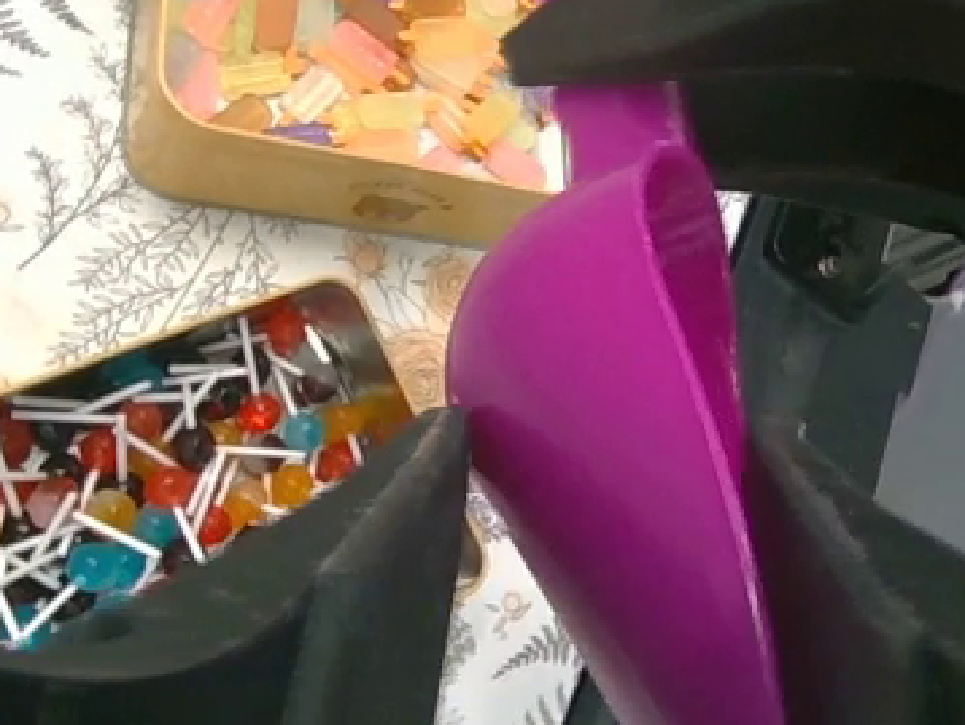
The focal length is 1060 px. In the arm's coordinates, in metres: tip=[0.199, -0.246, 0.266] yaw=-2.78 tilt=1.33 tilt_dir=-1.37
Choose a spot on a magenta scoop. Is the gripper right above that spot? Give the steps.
Magenta scoop: pixel (594, 327)
Where the gripper would land: (182, 614)
Gap right in the image ≈ -0.014 m (measured parallel to the ground, though from here the point appears right of the landing spot)
Gap up in the image ≈ 0.006 m
Image right, in the arm's axes = (cos(yaw), sin(yaw)) = (cos(-2.78), sin(-2.78)) = (-0.935, -0.354)
Image up, in the arm's axes = (-sin(yaw), cos(yaw)) = (0.354, -0.935)
Move = gap right × image right + gap up × image up = -0.014 × (-0.935, -0.354) + 0.006 × (0.354, -0.935) = (0.015, -0.001) m
Goal = tip + move = (0.199, -0.246) + (0.015, -0.001) = (0.214, -0.247) m
Distance to move = √(0.015² + (-0.001)²) = 0.015 m
Lined up (within 0.02 m)? 0.015 < 0.02, so yes
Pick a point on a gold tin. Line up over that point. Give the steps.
Gold tin: pixel (181, 157)
Where the gripper would land: (182, 614)
Gap right in the image ≈ -0.032 m
Gap up in the image ≈ 0.139 m
Image right, in the arm's axes = (cos(yaw), sin(yaw)) = (cos(-2.78), sin(-2.78)) = (-0.935, -0.354)
Image up, in the arm's axes = (-sin(yaw), cos(yaw)) = (0.354, -0.935)
Move = gap right × image right + gap up × image up = -0.032 × (-0.935, -0.354) + 0.139 × (0.354, -0.935) = (0.079, -0.119) m
Goal = tip + move = (0.199, -0.246) + (0.079, -0.119) = (0.278, -0.365) m
Distance to move = √(0.079² + (-0.119)²) = 0.143 m
Lined up before the move (within 0.02 m)? 0.143 ≥ 0.02, so no
